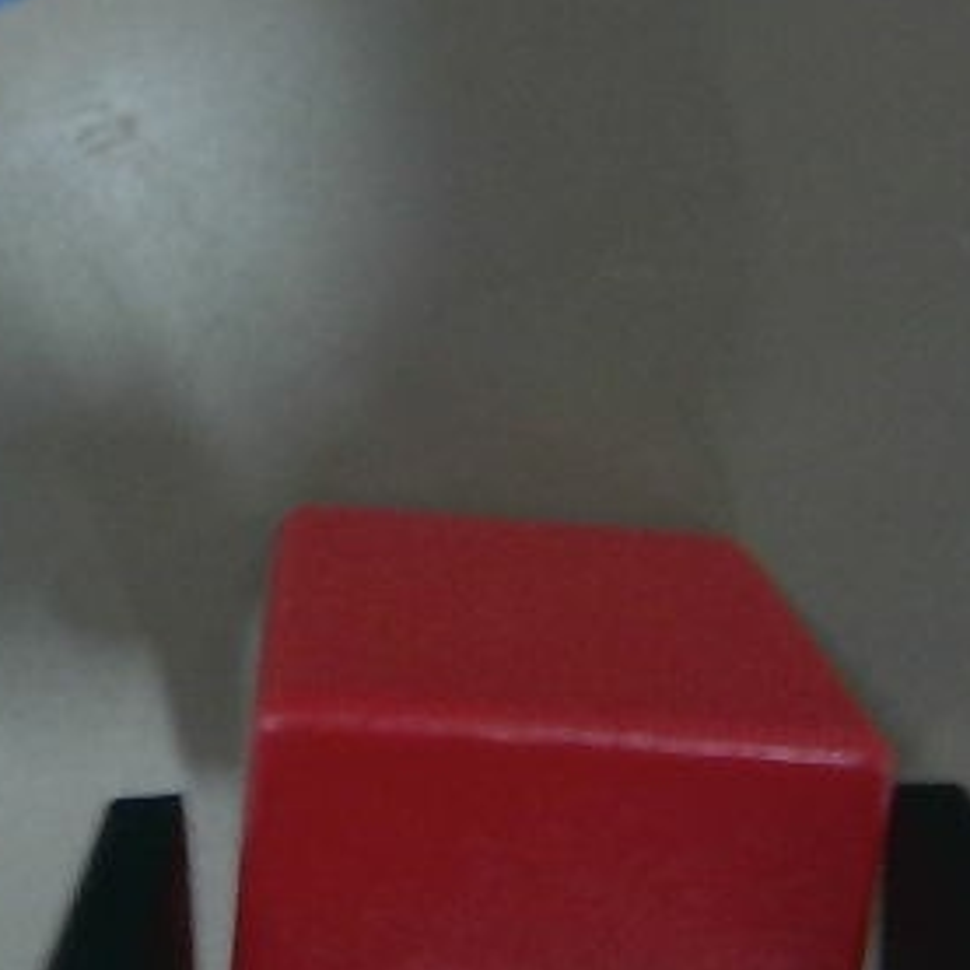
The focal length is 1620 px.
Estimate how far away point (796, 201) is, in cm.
16.4
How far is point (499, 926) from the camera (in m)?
0.123
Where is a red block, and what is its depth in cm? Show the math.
Position in the image: (572, 782)
Edge pixels: (250, 809), (878, 855)
Span in the image = √((878 - 250)² + (855 - 809)²) = 630 px
Physical span ≈ 4.7 cm
Depth = focal length × physical span / span in the image = 1620 × 4.7 / 630 = 12.1 cm
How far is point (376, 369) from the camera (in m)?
0.166
